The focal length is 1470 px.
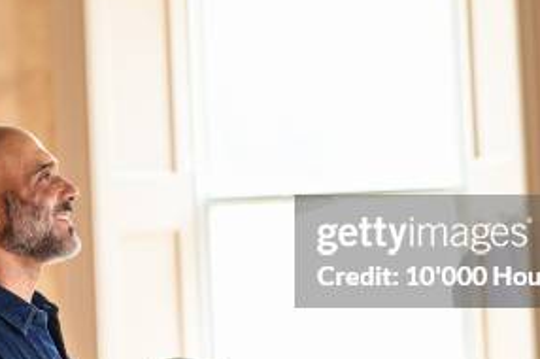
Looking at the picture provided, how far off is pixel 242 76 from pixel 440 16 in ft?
2.34

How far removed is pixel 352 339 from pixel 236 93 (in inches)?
36.8

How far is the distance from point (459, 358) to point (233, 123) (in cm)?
111

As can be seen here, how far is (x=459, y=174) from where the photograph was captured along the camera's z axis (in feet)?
16.4

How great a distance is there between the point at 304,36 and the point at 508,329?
3.95 feet

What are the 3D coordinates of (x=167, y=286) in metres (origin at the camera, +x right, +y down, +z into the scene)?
(-0.35, 0.37, 5.03)

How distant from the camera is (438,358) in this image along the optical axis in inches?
197

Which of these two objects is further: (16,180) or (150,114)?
(150,114)

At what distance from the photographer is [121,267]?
195 inches

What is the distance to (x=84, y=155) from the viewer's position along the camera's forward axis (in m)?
4.86

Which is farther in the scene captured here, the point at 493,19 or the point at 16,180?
the point at 493,19

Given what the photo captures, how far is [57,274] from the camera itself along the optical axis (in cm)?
493

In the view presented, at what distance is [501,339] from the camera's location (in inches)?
188

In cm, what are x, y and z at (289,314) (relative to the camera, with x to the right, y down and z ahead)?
(7, 46, 508)

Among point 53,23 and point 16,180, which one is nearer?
point 16,180

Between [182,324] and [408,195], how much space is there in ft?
2.91

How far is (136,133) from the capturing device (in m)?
5.01

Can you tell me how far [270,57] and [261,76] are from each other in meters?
0.07

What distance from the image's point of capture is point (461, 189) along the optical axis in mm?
4953

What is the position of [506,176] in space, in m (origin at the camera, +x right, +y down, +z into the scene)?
(0.75, -0.01, 4.70)

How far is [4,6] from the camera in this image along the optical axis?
504 cm
